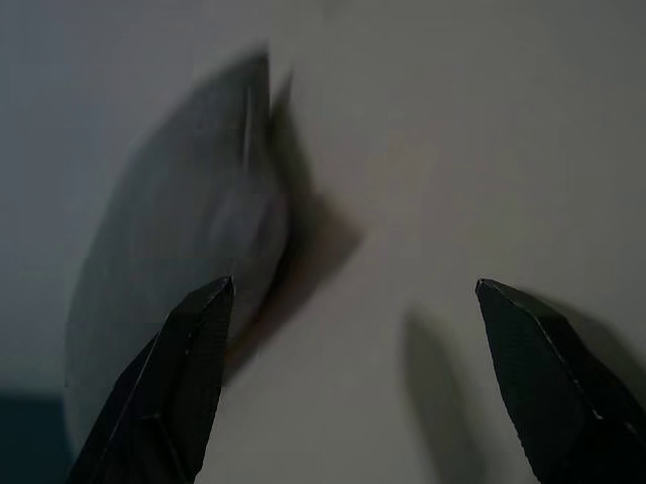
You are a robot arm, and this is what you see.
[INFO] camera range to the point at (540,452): 8.0 cm.
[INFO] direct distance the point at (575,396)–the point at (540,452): 1.8 cm.
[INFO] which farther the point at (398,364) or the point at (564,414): The point at (398,364).
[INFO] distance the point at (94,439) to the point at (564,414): 8.0 cm.
